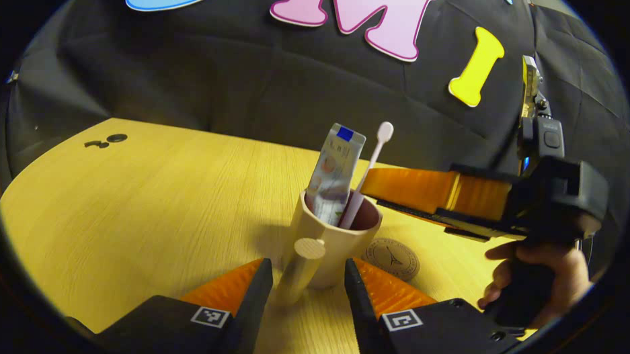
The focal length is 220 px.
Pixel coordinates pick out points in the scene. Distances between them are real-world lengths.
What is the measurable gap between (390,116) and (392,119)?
0.01 meters

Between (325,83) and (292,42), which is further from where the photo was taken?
(325,83)

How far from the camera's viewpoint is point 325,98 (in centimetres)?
46.7

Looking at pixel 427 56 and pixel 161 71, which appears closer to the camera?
pixel 161 71

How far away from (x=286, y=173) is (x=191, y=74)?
1.097 feet

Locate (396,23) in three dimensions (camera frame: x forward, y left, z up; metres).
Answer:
(0.340, -0.187, 0.390)

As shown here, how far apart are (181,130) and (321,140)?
36.9cm

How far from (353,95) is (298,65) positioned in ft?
0.50

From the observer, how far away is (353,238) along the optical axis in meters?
0.16

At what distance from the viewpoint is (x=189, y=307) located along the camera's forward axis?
66mm

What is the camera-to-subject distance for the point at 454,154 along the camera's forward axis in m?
0.65

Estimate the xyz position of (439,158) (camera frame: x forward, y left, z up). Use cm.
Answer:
(65.5, -43.1, 6.6)

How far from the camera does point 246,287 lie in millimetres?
102

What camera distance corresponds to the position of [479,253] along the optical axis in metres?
0.29

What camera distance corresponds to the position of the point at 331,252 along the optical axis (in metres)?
0.16

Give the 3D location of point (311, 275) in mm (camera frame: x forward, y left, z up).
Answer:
(133, 2, -76)

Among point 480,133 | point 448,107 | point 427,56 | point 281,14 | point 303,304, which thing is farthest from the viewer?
point 480,133

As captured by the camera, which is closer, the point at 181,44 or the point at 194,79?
the point at 181,44

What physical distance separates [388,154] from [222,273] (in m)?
0.56

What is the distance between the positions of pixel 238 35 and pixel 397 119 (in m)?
0.45

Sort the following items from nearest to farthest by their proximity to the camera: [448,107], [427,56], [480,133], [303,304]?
[303,304]
[427,56]
[448,107]
[480,133]

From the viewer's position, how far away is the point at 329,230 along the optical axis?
0.505 feet

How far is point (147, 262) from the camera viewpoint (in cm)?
15.2
